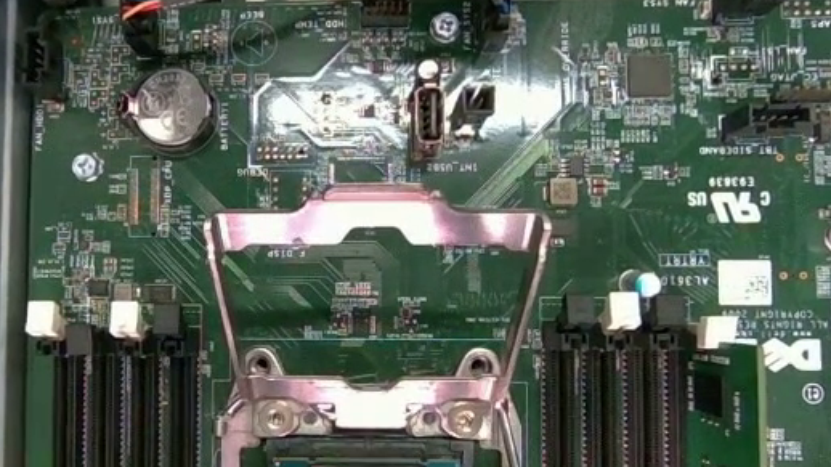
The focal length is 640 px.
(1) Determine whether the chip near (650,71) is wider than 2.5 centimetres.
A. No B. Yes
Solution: A
